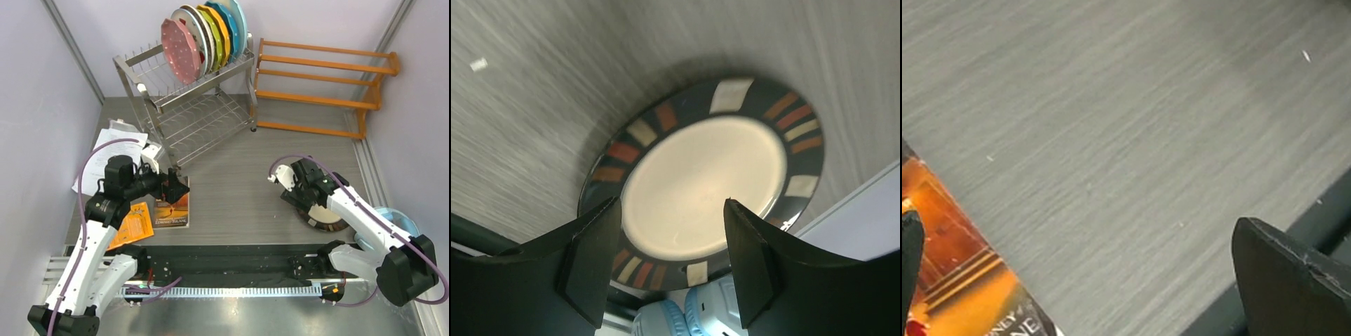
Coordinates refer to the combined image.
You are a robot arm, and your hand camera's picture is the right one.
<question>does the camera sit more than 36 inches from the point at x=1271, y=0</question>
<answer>No</answer>
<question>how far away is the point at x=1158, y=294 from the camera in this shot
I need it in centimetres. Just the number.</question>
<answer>37.4</answer>
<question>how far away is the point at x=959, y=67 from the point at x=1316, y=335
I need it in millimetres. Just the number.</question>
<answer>304</answer>
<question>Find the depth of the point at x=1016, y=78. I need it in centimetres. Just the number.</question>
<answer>36.2</answer>
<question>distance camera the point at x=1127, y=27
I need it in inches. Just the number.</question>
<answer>15.9</answer>
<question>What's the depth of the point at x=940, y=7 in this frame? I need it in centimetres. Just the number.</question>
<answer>35.1</answer>
